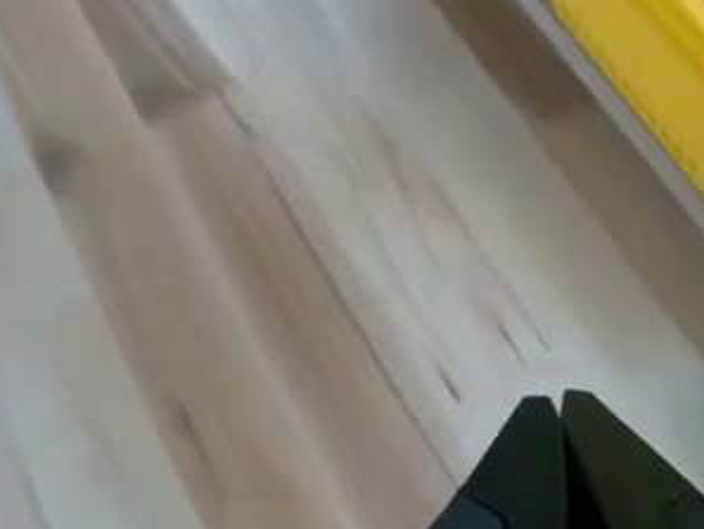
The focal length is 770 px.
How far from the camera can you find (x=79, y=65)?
1.138ft

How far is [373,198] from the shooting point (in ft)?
0.986

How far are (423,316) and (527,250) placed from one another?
0.047 metres

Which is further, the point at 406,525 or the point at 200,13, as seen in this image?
the point at 200,13

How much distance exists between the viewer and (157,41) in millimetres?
346

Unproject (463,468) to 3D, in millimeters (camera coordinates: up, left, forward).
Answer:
(-69, -38, 254)

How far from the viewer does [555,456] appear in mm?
79

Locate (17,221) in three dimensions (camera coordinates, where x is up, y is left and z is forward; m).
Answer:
(0.016, 0.127, 0.319)

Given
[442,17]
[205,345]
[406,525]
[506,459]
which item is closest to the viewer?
[506,459]

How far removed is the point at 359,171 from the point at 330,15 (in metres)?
0.080

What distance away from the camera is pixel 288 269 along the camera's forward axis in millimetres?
294

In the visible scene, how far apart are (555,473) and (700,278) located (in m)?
0.220

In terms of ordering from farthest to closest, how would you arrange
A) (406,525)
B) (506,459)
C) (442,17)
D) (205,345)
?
(442,17) → (205,345) → (406,525) → (506,459)

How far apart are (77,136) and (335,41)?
11.2 cm

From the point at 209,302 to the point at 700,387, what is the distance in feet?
0.591

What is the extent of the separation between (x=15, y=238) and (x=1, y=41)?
0.098m

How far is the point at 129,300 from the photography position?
29.8 cm

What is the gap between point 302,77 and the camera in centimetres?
32.9

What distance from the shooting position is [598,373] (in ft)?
0.850

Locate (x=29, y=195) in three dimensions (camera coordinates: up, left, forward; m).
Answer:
(0.026, 0.124, 0.323)

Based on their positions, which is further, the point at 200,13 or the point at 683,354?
the point at 200,13

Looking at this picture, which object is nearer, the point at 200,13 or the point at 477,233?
the point at 477,233

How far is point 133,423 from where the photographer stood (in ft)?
0.914
